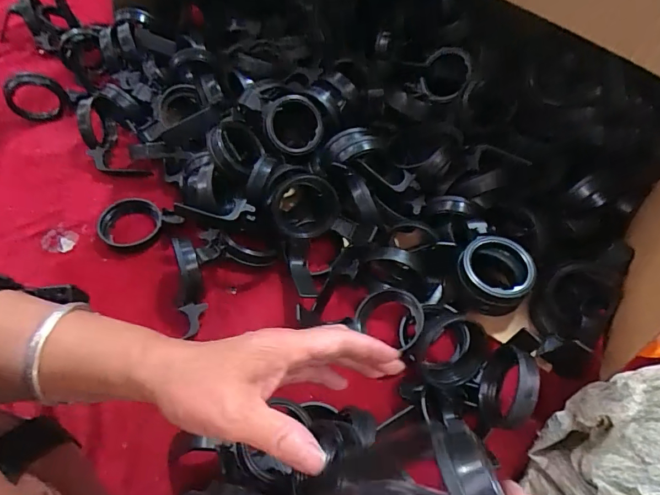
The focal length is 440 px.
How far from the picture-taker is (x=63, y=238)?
0.534 metres

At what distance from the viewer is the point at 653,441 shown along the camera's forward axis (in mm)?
364

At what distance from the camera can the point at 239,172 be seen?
49.3 cm

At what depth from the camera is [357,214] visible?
0.506 meters

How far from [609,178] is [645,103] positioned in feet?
0.277

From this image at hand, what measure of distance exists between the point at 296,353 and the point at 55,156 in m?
0.564

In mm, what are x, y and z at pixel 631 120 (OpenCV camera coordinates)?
(331, -139, 480)

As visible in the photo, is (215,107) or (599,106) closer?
(599,106)

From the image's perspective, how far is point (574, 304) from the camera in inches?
18.25

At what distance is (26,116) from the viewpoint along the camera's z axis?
0.650m

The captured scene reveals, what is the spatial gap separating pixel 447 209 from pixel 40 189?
0.527m

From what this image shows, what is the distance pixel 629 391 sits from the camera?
357mm

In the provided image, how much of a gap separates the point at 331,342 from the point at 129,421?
278mm

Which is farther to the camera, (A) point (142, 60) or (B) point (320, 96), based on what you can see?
(A) point (142, 60)

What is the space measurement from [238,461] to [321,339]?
0.175m

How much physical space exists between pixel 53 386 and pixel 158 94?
0.477 metres

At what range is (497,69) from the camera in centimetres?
50.8

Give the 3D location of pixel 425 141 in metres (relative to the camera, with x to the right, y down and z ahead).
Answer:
(0.112, -0.123, 0.509)

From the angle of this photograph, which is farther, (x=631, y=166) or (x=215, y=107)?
(x=215, y=107)

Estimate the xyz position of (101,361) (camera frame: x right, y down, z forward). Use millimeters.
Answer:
(-128, 64, 246)

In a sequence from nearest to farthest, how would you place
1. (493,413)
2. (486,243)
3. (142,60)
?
(493,413) < (486,243) < (142,60)

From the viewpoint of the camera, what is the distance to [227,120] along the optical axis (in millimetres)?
551

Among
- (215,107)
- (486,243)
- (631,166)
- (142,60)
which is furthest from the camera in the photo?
(142,60)
